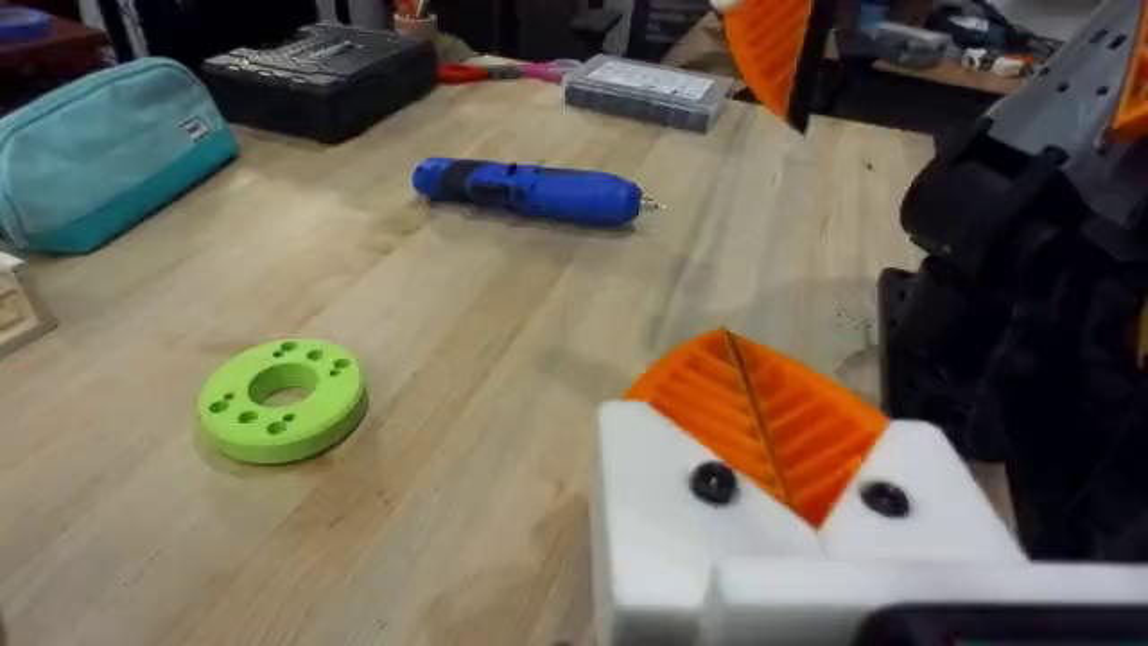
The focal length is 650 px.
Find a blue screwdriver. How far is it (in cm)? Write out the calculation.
Position in the image: (528, 187)
Edge pixels: (412, 177), (646, 206)
Size in pixels = √((646 − 412)² + (206 − 177)²) = 236 px
Real size ≈ 21.0 cm
Distance from the camera = focal length × real size ÷ size in pixels = 650 × 21.0 ÷ 236 = 57.8 cm
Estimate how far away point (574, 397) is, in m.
0.419
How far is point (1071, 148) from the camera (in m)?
0.333
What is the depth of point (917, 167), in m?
0.779
